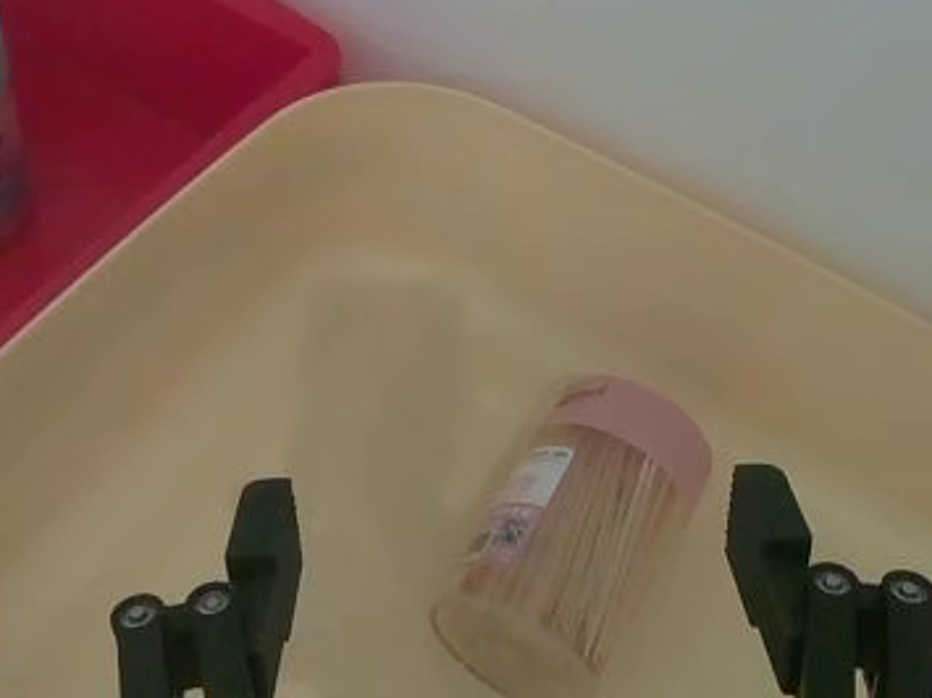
### Report the longest visible dimension of the similar jar. Report lengths in millimeters. A rough figure will do.
90

### Does the similar jar surpass 24 mm in width?
Yes.

